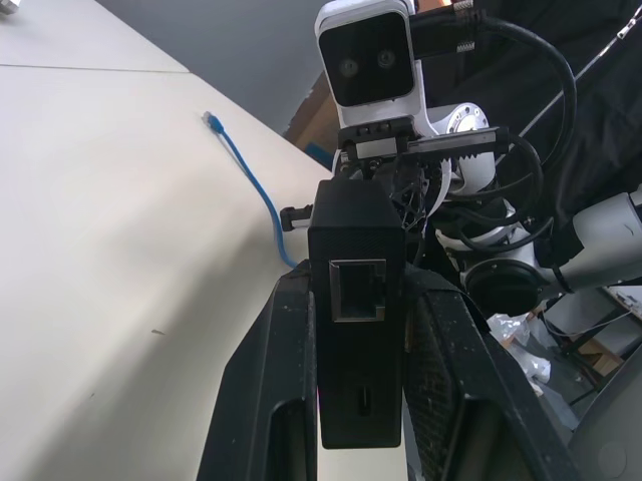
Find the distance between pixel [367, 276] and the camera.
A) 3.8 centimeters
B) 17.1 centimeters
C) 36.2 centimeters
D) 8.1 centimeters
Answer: D
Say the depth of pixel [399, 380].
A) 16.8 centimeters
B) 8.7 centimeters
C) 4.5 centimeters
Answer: B
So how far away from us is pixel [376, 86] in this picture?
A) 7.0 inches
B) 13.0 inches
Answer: A
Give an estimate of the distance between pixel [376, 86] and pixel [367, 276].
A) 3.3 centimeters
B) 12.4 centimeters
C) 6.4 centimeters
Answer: B
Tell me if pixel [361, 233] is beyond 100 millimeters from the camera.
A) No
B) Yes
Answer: A
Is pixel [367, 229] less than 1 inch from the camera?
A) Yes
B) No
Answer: B
